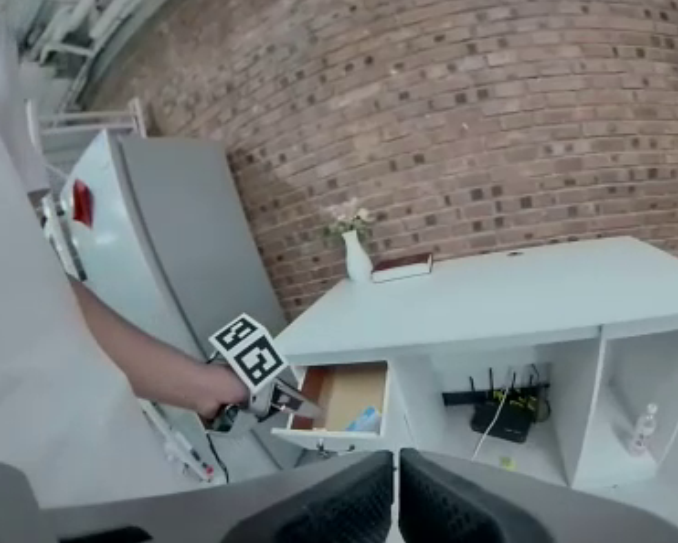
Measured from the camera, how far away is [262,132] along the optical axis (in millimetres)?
1294

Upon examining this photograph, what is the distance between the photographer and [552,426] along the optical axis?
92.0 centimetres

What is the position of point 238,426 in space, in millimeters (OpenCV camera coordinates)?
(-145, 209, 342)

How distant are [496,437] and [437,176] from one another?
1217 mm

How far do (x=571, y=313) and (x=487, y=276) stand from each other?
348 millimetres

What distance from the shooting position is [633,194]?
2.524 ft

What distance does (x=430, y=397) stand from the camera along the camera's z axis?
1043 millimetres

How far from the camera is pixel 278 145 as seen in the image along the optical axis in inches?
50.59

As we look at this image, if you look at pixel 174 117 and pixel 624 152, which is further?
pixel 174 117

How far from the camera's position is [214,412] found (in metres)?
0.331

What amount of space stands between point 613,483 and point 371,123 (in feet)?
5.751

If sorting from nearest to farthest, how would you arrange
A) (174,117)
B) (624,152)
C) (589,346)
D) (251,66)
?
(589,346), (624,152), (251,66), (174,117)

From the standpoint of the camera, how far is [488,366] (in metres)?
1.151

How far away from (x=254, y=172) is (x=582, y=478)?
6.443 feet

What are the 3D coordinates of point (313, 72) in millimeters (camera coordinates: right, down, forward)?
(-136, -884, 1126)

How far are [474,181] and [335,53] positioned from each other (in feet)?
2.661

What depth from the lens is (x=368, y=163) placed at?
1.163 meters

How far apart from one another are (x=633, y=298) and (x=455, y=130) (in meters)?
0.869

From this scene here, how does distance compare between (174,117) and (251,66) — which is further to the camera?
(174,117)

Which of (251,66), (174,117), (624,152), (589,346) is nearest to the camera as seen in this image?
(589,346)

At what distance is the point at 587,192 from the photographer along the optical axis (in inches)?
33.64

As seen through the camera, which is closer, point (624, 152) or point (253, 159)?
point (624, 152)

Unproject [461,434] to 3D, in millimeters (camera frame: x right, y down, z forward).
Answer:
(577, 784, 1102)
